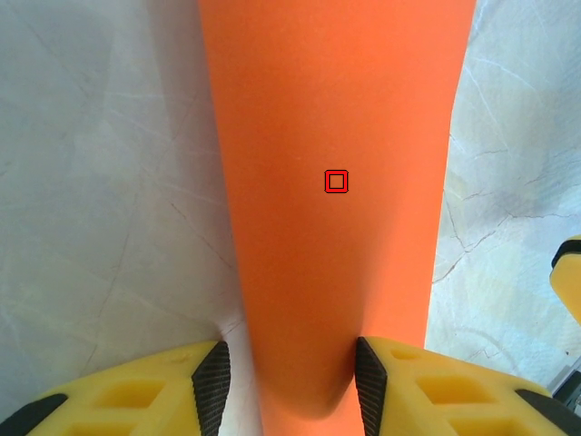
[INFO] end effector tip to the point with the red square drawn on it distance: 4.6 cm
